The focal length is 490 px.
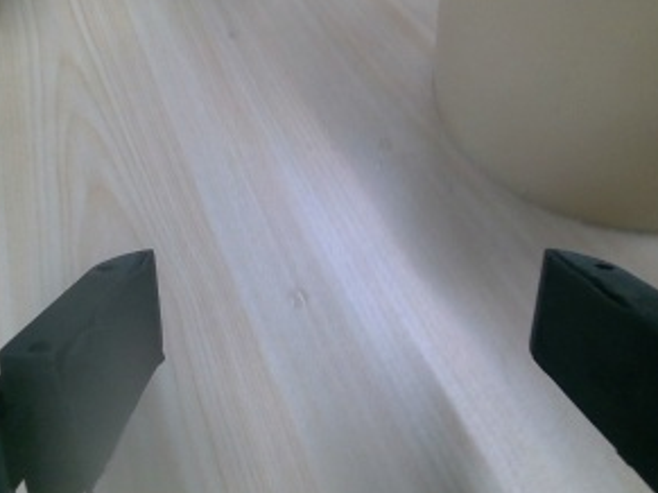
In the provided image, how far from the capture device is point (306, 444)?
0.141m

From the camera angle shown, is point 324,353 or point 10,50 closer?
point 324,353

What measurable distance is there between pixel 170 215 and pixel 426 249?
9.4 centimetres

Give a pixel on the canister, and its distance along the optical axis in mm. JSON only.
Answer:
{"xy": [618, 91], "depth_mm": 129}

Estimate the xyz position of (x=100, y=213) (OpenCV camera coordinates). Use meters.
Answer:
(-0.087, -0.013, 0.182)

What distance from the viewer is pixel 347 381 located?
14.9 centimetres

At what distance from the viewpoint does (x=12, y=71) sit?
0.742 ft

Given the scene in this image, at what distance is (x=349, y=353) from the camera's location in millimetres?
153

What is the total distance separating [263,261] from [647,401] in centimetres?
12.3

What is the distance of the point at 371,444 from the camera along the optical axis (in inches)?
5.52

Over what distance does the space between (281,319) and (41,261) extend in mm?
92

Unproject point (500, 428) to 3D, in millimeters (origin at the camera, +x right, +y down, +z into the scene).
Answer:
(48, 51, 141)

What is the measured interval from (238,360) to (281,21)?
0.165 metres

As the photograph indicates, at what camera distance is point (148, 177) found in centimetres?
19.0

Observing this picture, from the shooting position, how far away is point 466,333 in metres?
0.155

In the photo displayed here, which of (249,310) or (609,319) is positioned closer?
(609,319)

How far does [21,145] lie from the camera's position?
202 millimetres

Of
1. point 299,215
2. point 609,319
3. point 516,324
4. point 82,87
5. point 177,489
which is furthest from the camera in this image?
point 82,87
